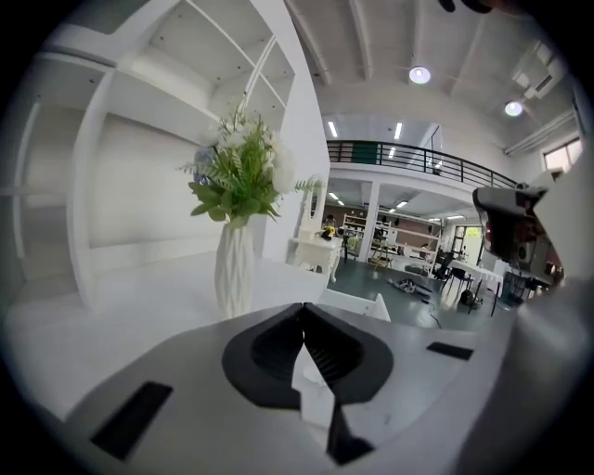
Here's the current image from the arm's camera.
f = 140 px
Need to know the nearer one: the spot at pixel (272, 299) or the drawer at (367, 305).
I'd say the spot at pixel (272, 299).

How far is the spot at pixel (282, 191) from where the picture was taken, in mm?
The camera is 169 mm from the spot at pixel (282, 191).

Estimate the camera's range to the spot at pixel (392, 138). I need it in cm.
418.2 cm.

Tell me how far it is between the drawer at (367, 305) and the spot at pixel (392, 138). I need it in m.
Best guess: 6.378 m.

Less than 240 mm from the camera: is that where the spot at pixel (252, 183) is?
Yes

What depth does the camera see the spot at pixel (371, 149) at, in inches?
About 142.2 in.

